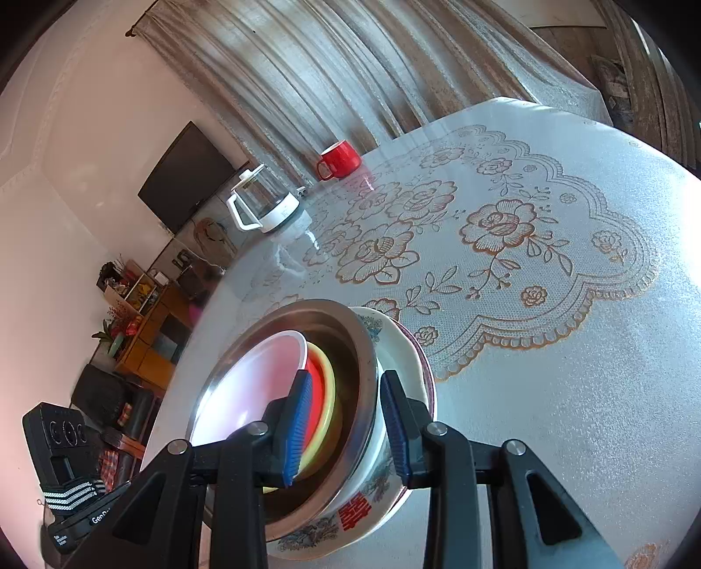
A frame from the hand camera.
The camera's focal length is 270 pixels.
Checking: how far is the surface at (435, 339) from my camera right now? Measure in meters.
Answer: 0.200
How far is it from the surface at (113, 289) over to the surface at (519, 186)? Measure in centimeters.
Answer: 345.6
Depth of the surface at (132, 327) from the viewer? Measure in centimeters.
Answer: 222.6
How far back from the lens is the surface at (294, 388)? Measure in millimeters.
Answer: 104
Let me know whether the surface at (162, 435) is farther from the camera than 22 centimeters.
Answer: Yep.
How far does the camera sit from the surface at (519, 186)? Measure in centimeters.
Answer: 25.0
